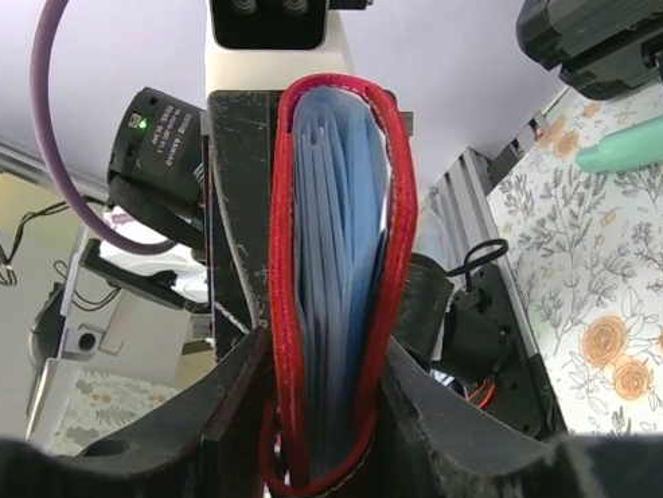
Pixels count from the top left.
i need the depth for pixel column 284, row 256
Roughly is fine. Roughly 11 centimeters.
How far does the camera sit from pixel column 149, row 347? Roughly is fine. Roughly 250 centimeters.
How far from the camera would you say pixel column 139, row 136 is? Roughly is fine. Roughly 29 centimeters.
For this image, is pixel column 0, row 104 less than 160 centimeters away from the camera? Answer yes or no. Yes.
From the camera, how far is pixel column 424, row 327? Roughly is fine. Roughly 45 centimeters.
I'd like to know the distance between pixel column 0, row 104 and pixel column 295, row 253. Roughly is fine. Roughly 74 centimeters.
